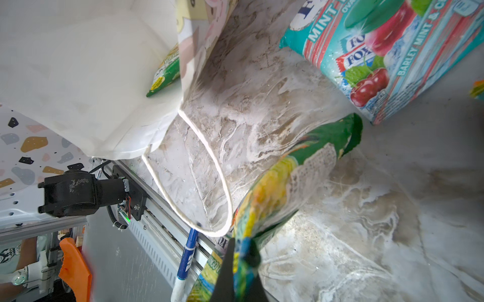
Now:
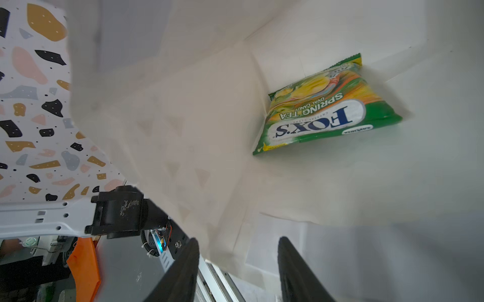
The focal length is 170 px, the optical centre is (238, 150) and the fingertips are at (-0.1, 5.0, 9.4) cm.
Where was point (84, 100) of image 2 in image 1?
out of view
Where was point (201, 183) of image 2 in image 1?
[82, 109]
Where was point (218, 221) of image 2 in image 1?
[106, 137]
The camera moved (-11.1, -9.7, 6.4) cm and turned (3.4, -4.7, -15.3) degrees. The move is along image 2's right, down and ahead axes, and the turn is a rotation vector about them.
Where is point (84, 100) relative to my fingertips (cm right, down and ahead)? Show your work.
In image 1: out of view, so can't triangulate
Depth by eye: about 7.8 cm
Right of the camera = (x - centre x) * depth / focal length = (84 - 238) * 7.8 / 170 = -7.1 cm
Down from the camera = (y - centre y) * depth / focal length = (100 - 150) * 7.8 / 170 = -2.3 cm
From the fingertips = (right, down, depth) - fingertips = (-7.1, -2.3, 7.8) - (-0.1, 5.0, 9.4) = (-7.0, -7.3, -1.6) cm
Between the fingers? no
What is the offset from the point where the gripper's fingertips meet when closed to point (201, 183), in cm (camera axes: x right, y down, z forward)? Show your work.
In image 1: (82, 109)
Lens distortion: small
With the camera's turn undone = (82, 109) rotated by (-3.4, 4.7, 15.3) degrees = (122, 87)
Shift in y = 87 - 183 = -96 px
Pixels from centre = 87 - 150 = -63 px
Depth = (focal length * move down - pixels from centre * move ahead) / shift = (170 * (-9.7) - (-63) * 6.4) / (-96) = (-1649 - (-403.2)) / (-96) = -1245.8 / (-96) = 13.0 cm
Right of the camera = (x - centre x) * depth / focal length = (201 - 238) * 13.0 / 170 = -2.8 cm
Down from the camera = (y - centre y) * depth / focal length = (183 - 150) * 13.0 / 170 = 2.5 cm
From the fingertips = (right, down, depth) - fingertips = (-2.8, 2.5, 13.0) - (-0.1, 5.0, 9.4) = (-2.7, -2.5, 3.6) cm
Between the fingers? no
